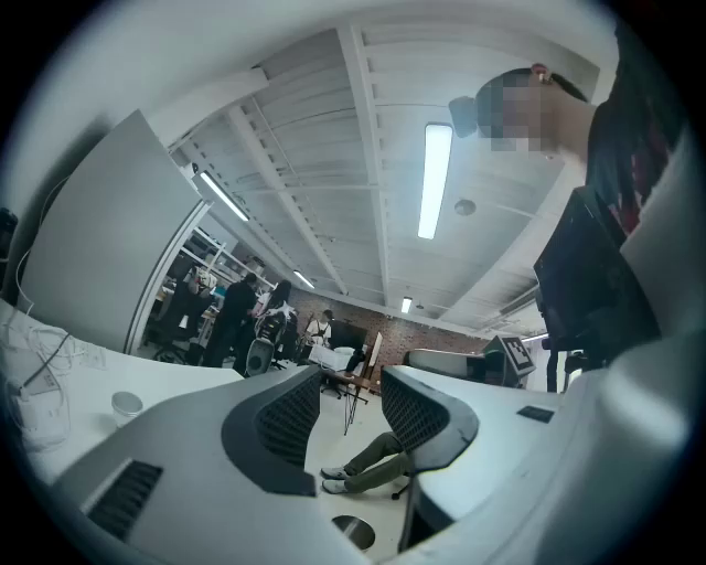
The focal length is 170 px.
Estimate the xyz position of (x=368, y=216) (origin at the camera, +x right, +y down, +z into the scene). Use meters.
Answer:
(0.231, -0.957, 2.352)

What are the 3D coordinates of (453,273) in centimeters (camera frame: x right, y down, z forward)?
(185.3, -16.3, 280.7)

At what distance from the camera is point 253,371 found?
5.333 ft

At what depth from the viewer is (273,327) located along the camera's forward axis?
6.262ft

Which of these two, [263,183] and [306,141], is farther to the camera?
[263,183]

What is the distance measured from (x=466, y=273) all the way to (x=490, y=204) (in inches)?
66.91

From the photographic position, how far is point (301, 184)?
2.156 metres

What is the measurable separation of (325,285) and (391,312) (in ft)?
7.578

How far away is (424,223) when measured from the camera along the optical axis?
157.7cm

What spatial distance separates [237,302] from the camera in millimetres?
1997

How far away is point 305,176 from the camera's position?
1.993 metres

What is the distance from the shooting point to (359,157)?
1.546 metres

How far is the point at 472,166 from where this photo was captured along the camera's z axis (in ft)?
3.875

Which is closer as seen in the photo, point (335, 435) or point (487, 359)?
point (487, 359)

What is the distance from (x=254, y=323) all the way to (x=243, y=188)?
2471 mm

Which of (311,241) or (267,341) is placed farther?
(311,241)

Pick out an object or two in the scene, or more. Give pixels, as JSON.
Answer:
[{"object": "seated person", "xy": [370, 462]}, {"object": "white table", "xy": [166, 380]}, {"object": "bin", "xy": [354, 529]}]

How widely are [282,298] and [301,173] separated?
1.691 meters
